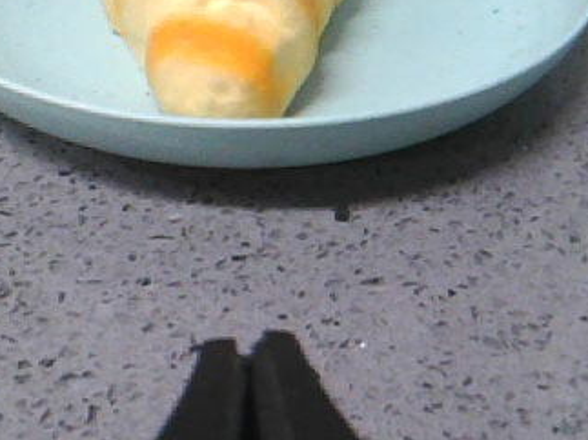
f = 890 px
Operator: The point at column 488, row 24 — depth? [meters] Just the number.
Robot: 0.265
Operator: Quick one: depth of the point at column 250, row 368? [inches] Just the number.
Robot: 4.1
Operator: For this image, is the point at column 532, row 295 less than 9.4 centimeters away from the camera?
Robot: No
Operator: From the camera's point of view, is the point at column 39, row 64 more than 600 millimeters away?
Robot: No
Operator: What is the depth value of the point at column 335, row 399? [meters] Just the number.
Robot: 0.166
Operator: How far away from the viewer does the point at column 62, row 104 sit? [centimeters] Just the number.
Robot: 18.5
